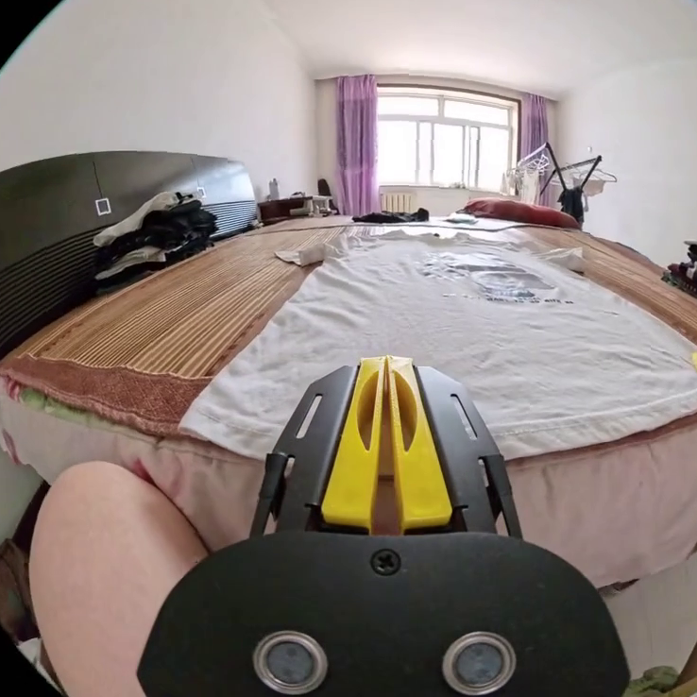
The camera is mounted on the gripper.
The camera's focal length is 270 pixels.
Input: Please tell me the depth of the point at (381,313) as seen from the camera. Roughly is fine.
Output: Approximately 32 cm.
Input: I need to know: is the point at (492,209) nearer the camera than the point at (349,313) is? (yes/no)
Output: No.
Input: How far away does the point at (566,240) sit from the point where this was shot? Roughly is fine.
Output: The camera is 79 cm from the point at (566,240).
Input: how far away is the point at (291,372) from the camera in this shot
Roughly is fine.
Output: The camera is 23 cm from the point at (291,372).
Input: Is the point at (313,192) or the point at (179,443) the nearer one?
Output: The point at (179,443) is in front.
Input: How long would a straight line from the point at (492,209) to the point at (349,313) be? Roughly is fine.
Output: My estimate is 159 cm.
